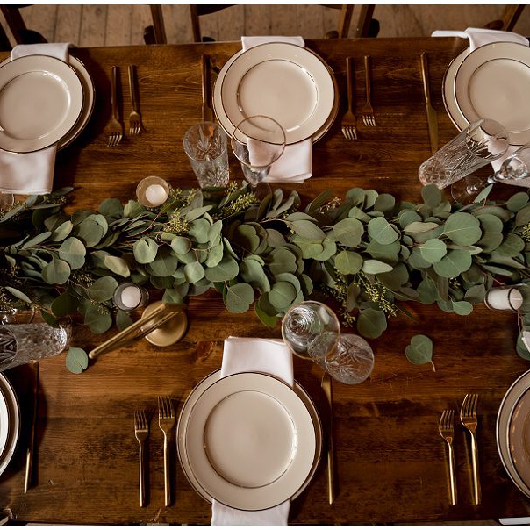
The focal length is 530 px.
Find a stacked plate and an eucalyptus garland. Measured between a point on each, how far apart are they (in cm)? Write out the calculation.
Stacked plate: at (248, 440), depth ≈ 106.3 cm
Eucalyptus garland: at (254, 256), depth ≈ 101.3 cm
Offset across the image ≈ 36.7 cm
Depth offset = 106.3 - 101.3 = 5.0 cm
Distance = √(offset across the image² + depth offset²) = √(36.7² + 5.0²) = 37.0 cm
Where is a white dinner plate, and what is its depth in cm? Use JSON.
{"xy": [188, 412], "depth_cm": 106.9}
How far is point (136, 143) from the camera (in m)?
1.239
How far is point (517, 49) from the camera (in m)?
1.232
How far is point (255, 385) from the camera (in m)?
1.078
